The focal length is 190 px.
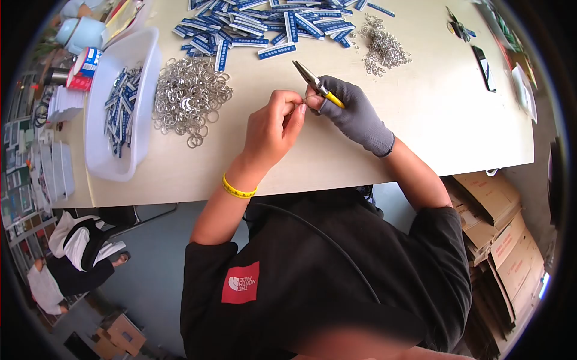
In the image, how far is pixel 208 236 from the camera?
1.020ft

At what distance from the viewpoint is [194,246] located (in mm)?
314

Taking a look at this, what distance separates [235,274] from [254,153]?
0.178m

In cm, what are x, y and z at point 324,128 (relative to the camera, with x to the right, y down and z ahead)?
(7.4, -9.4, 29.4)

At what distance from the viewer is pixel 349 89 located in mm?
207

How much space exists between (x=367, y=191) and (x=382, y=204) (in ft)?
2.484

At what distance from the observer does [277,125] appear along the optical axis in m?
0.228

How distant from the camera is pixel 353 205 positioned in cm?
32.1

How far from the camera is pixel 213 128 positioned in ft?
1.062

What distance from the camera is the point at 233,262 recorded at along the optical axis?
10.30 inches

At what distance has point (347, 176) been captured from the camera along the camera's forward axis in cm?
32.5

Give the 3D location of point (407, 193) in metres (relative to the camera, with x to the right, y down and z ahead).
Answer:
(0.245, 0.018, 0.296)

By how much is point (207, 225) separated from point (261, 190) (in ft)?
0.394

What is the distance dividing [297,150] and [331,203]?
121 mm

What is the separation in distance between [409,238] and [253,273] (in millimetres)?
247

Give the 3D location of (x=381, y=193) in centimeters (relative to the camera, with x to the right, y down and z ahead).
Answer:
(62.7, 5.6, 103.0)

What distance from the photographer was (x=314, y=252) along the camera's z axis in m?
0.238
